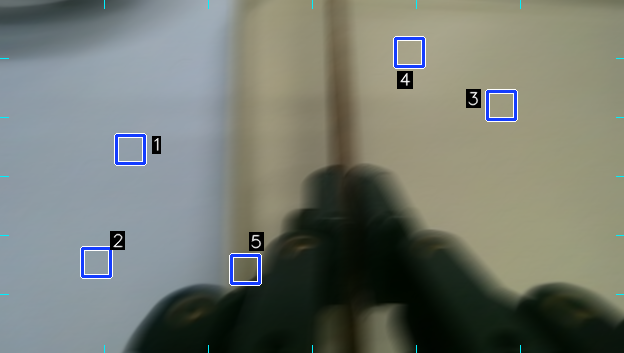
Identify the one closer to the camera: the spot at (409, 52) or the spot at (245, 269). the spot at (245, 269)
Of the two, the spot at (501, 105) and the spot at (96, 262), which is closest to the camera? the spot at (96, 262)
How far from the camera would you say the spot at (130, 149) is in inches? approximately 4.9 inches
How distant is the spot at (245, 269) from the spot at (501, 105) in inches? approximately 5.7 inches
